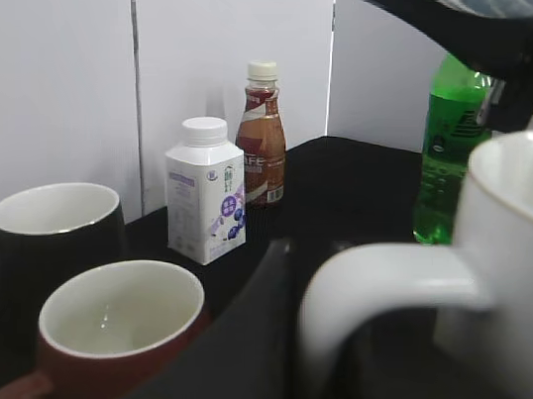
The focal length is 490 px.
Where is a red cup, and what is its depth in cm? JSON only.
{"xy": [122, 321], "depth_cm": 29.3}
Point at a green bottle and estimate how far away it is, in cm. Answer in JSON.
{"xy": [449, 152], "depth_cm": 44.6}
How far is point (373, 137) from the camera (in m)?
0.908
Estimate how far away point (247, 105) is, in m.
0.577
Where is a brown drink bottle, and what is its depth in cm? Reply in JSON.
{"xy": [261, 148], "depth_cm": 56.7}
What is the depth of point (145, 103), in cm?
52.6
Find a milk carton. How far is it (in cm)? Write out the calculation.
Pixel: (206, 187)
Edge pixels: (202, 117), (208, 263)
Size in the image = sqrt((208 - 202)**2 + (263 - 117)**2) = 146 px
Actual size ~ 14.0 cm
Distance from the camera = focal length * actual size / size in the image = 490 * 14.0 / 146 = 47.0 cm
